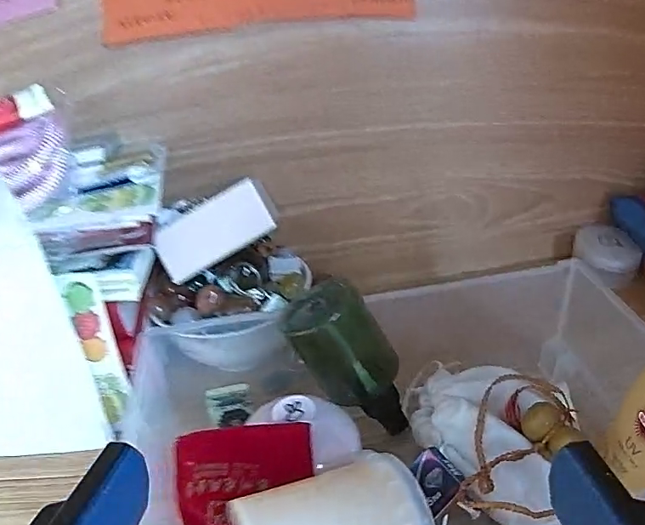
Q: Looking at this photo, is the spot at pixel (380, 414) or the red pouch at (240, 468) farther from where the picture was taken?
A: the spot at pixel (380, 414)
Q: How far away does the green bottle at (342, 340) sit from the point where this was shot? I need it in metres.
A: approx. 0.231 metres
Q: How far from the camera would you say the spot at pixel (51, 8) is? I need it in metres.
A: approx. 0.272 metres
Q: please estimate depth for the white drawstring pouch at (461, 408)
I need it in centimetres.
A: approx. 22.5 centimetres
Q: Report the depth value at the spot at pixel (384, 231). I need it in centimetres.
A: approx. 39.5 centimetres
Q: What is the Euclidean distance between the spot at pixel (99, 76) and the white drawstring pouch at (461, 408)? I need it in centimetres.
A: approx. 29.1 centimetres
